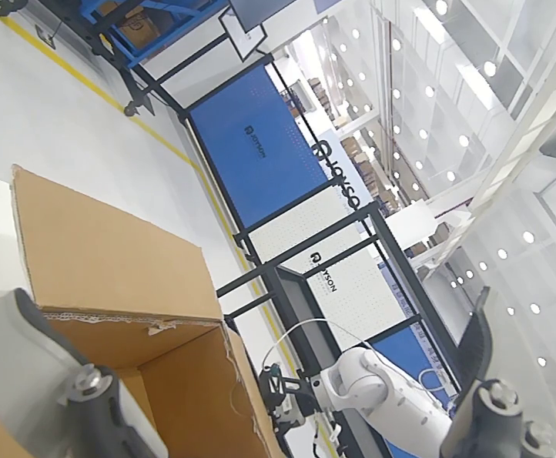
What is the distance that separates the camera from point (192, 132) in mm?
3866

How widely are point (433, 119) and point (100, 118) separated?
4.929 metres

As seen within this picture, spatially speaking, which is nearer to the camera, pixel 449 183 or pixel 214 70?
pixel 214 70

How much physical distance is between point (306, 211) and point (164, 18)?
6.333 feet

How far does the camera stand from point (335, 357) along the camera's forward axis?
122.6 centimetres

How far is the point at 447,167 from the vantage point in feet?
19.321

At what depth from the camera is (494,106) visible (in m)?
4.950

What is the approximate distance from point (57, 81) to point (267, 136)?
1.851 m

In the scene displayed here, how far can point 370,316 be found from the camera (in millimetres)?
3001

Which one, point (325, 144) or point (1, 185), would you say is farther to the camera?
point (325, 144)

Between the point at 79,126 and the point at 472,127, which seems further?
the point at 472,127

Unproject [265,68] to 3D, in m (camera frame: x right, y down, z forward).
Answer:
(-0.120, -1.558, 3.808)

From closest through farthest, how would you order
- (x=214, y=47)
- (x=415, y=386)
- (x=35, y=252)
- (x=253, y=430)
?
(x=35, y=252), (x=253, y=430), (x=415, y=386), (x=214, y=47)

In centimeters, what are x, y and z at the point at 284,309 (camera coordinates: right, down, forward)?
(1.8, 22.6, 101.9)

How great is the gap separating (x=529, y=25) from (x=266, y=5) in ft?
11.202

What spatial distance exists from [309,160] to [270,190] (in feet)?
1.471

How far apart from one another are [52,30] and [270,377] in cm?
263.7

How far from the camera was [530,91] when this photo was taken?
4.510m

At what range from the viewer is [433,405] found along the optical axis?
0.597 metres

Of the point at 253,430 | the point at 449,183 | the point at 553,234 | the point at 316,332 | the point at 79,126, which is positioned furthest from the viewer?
the point at 449,183

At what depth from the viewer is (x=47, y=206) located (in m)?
0.320

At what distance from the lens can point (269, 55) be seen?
380.4 cm

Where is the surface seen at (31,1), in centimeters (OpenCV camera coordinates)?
(-144.1, -133.1, 229.6)
